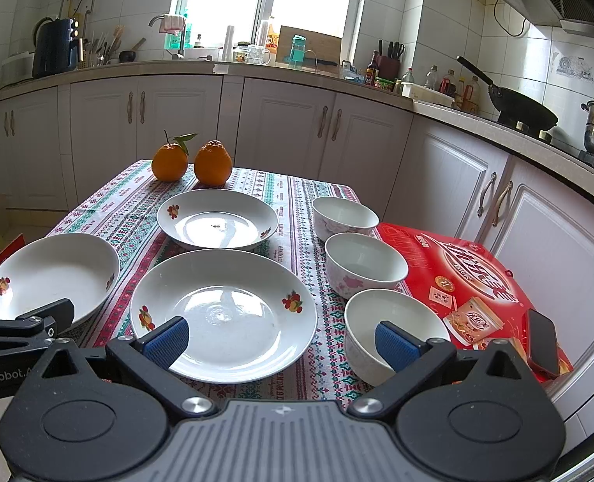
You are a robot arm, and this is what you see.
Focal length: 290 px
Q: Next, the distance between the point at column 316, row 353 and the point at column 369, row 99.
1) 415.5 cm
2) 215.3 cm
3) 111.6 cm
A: 3
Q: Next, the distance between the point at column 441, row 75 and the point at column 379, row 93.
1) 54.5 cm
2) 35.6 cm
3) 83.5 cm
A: 1
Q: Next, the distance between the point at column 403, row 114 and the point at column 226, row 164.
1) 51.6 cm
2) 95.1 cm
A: 2
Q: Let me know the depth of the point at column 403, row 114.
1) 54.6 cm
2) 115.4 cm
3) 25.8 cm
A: 2
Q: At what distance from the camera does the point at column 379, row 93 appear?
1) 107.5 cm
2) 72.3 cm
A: 1
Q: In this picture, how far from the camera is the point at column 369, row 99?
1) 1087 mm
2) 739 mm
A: 1
